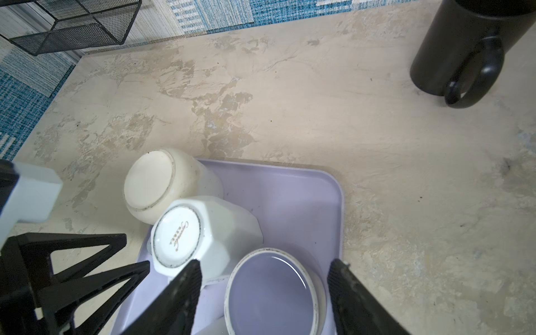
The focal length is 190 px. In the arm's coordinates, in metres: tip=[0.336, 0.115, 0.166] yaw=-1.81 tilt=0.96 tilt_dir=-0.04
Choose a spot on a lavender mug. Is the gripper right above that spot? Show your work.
Lavender mug: pixel (269, 292)
Spot straight below the gripper: (284, 269)
Offset right in the picture ≈ -0.013 m
Offset up in the picture ≈ -0.014 m
Picture right, in the arm's axes = (cos(yaw), sin(yaw)) = (cos(-1.81), sin(-1.81)) = (-0.237, -0.972)
Picture up, in the arm's axes = (-sin(yaw), cos(yaw)) = (0.972, -0.237)
Move = offset right × picture right + offset up × picture up = -0.013 × (-0.237, -0.972) + (-0.014) × (0.972, -0.237) = (-0.011, 0.016) m
New position = tip + move = (0.336, 0.115) + (-0.011, 0.016) = (0.325, 0.131) m
Length of the move = √((-0.011)² + 0.016²) = 0.019 m
Lined up (within 0.02 m)? 0.019 < 0.02, so yes
